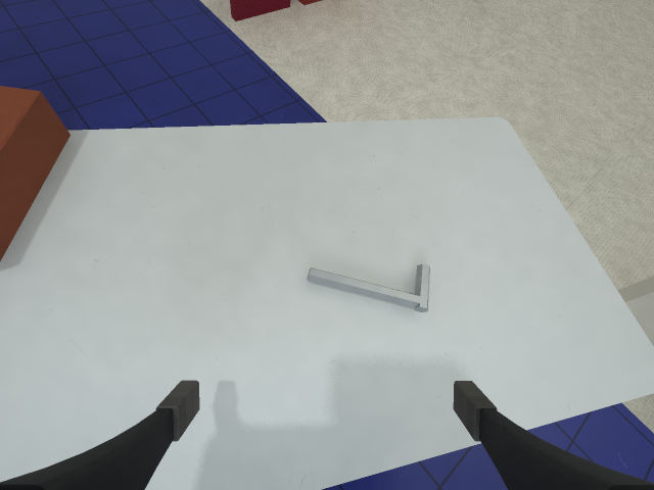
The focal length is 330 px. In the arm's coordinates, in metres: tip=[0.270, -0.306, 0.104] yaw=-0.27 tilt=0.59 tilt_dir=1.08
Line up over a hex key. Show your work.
Hex key: at (379, 290)
Spot straight below the gripper: (315, 402)
Gap right in the image ~ 0.036 m
Gap up in the image ~ 0.060 m
Image right, in the arm's axes = (cos(yaw), sin(yaw)) = (cos(-0.27), sin(-0.27)) = (0.964, -0.267)
Image up, in the arm's axes = (-sin(yaw), cos(yaw)) = (0.267, 0.964)
Move = gap right * image right + gap up * image up = 0.036 * (0.964, -0.267) + 0.060 * (0.267, 0.964) = (0.051, 0.048) m
Goal = tip + move = (0.270, -0.306) + (0.051, 0.048) = (0.321, -0.258) m
Distance to move = sqrt(0.051**2 + 0.048**2) = 0.070 m
Lined up already (within 0.02 m)? 0.070 >= 0.02, so no
